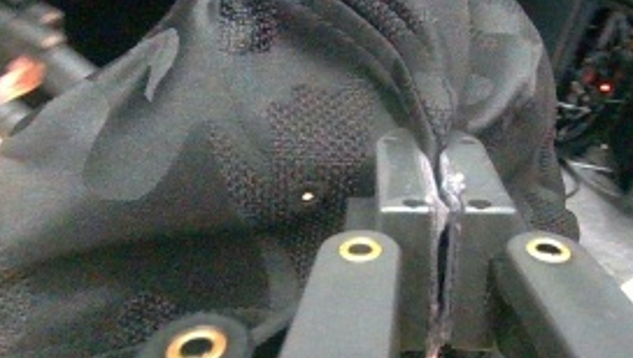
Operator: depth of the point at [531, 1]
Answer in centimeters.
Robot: 139.0 centimeters.
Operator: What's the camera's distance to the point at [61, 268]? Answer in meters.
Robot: 0.117 meters.
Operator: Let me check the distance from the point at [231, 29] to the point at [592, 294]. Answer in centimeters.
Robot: 9.2 centimeters.
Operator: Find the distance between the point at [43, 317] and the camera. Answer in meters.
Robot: 0.116 meters.
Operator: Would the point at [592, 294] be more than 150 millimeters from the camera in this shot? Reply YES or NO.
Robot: NO.
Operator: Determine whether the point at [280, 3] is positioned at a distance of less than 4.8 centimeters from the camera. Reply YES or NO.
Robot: NO.
